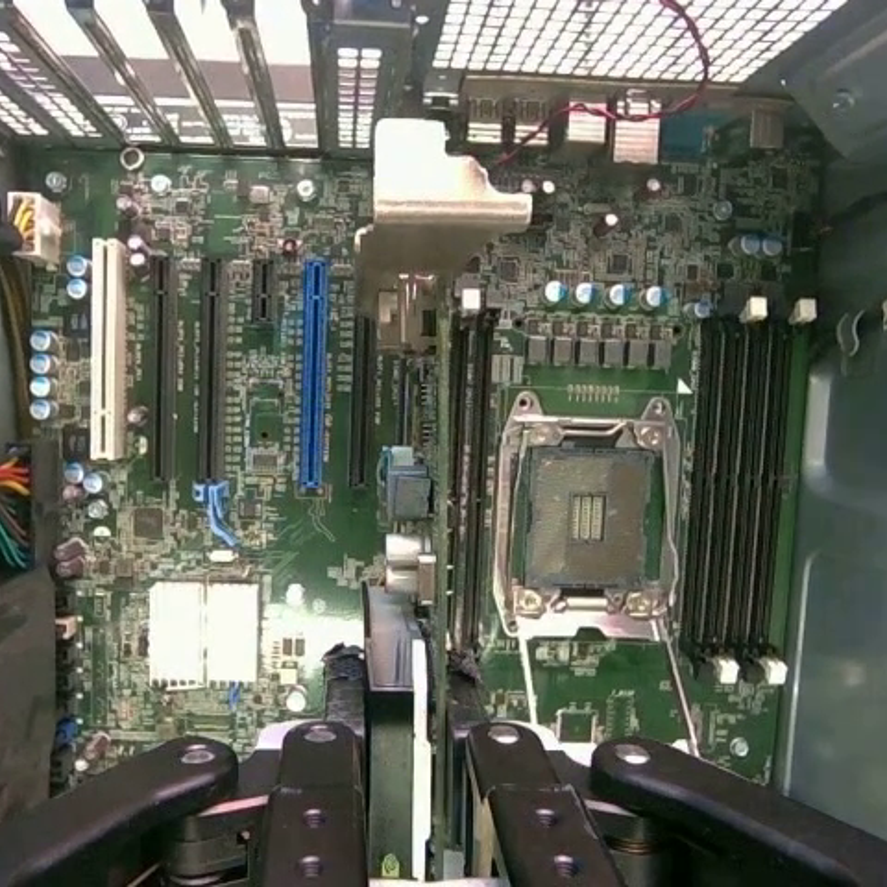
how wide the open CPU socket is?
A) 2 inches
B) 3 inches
B)
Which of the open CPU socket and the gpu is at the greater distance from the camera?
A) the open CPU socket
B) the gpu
A)
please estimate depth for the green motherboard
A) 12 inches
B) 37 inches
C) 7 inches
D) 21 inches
A)
